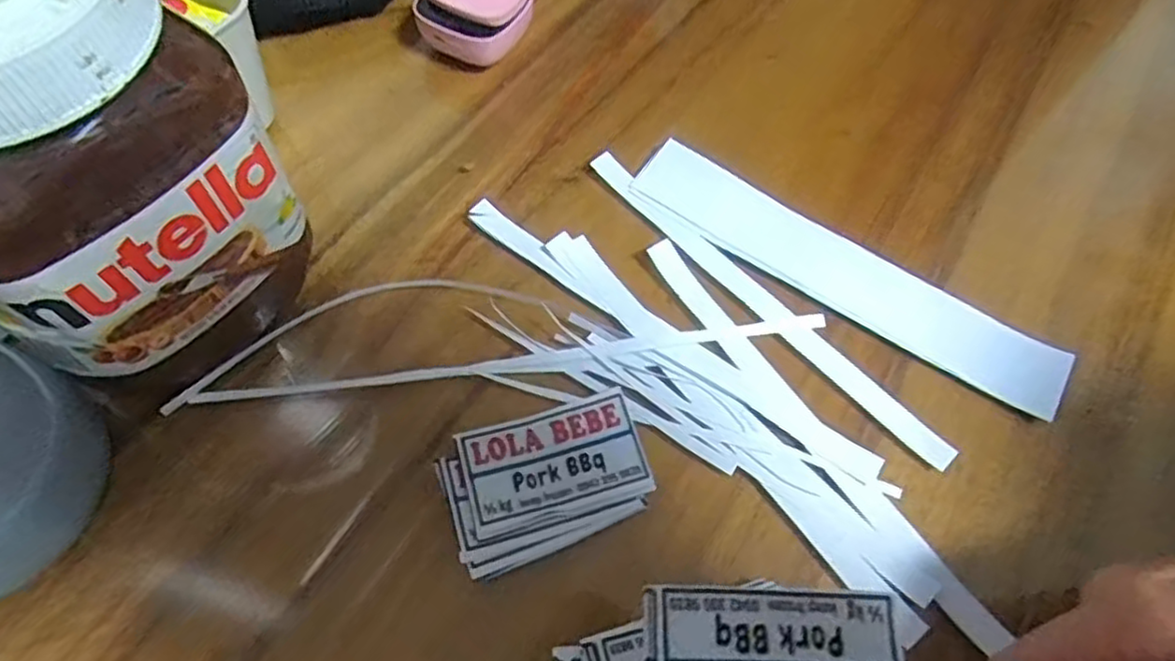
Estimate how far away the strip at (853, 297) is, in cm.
33.5
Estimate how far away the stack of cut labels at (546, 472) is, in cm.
27.9
